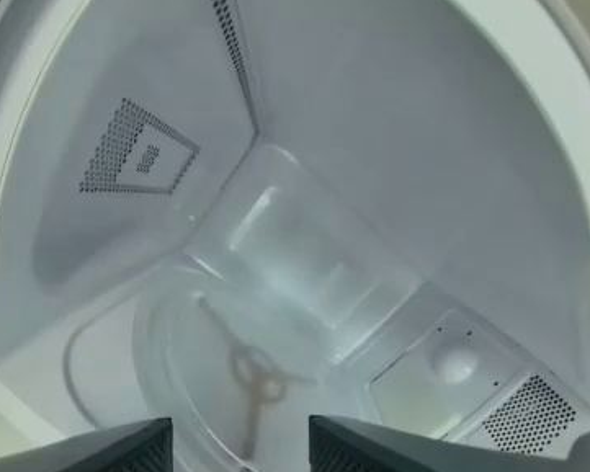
**Quick one: depth of the spot at pixel (152, 360)? No need to be exact.**
127 millimeters from the camera.

**the depth at the spot at pixel (362, 438)? No need to be exact.**
Looks like 57 millimeters.

**Which object has the greater depth, the spot at pixel (298, 458) or the spot at pixel (442, 448)?**
I'd go with the spot at pixel (298, 458).

**how about the spot at pixel (396, 260), is it farther than 160 millimeters from the camera
Write 1 for yes and 0 for no.**
1

**How much is the distance from the spot at pixel (340, 265) to the spot at pixel (298, 458)? No need to be exact.**
It's about 229 millimeters.

**How far off is the spot at pixel (340, 265) from whoever took this picture? No need to be exact.**
It's 321 millimeters away.

